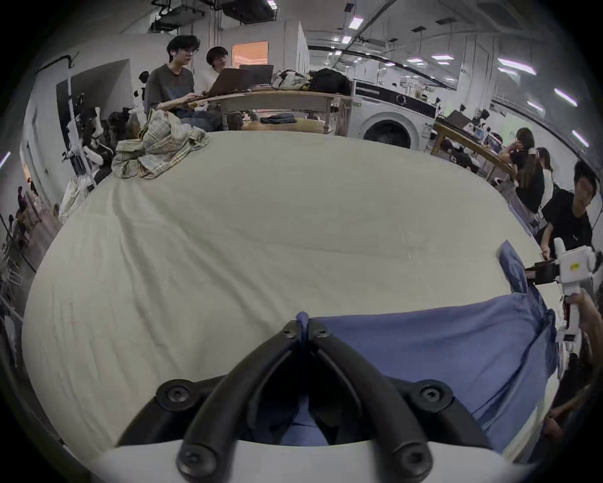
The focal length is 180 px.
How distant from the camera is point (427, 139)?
0.875 meters

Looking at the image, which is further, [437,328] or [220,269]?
[220,269]

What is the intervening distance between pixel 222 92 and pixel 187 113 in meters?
0.334

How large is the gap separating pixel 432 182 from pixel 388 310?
480 millimetres

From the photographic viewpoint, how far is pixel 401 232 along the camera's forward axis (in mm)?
266

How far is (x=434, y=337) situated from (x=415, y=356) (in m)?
0.032

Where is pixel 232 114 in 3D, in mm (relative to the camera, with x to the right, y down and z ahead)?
(-546, -1013, 1114)

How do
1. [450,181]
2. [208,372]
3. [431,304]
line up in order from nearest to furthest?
1. [208,372]
2. [431,304]
3. [450,181]

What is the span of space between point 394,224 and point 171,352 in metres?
0.354

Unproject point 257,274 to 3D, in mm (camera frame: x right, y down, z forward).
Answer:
(-51, 37, 199)

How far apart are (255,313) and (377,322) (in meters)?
0.118

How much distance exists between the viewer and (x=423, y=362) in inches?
4.90

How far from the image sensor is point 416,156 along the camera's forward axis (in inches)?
24.27

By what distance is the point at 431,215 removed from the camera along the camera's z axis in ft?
1.019

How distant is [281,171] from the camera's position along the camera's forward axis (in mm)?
373

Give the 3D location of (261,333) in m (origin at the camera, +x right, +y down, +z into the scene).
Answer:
(-0.039, 0.088, 0.156)

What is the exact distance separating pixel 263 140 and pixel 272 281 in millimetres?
529

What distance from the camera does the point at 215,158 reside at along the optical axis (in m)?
0.423

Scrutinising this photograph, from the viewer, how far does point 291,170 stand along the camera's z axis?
0.379 meters

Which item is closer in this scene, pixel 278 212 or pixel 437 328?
pixel 437 328

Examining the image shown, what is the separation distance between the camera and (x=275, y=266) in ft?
0.681

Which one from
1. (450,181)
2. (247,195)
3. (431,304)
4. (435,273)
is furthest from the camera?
(450,181)

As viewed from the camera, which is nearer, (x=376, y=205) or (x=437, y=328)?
(x=437, y=328)
